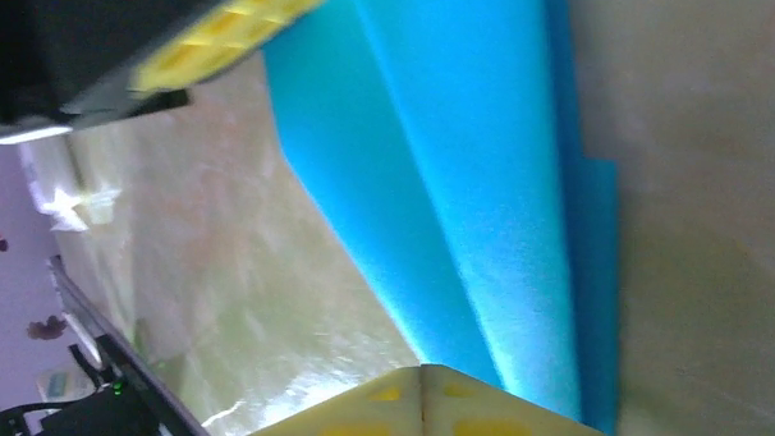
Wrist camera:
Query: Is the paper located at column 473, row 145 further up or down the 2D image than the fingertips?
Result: In the 2D image, the paper located at column 473, row 145 appears further up.
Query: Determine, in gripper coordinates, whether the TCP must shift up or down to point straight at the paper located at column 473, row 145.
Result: Move the gripper up.
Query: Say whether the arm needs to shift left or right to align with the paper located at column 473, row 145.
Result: Right, no doubt.
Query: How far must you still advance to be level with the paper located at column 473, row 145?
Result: I'd say 25 mm.
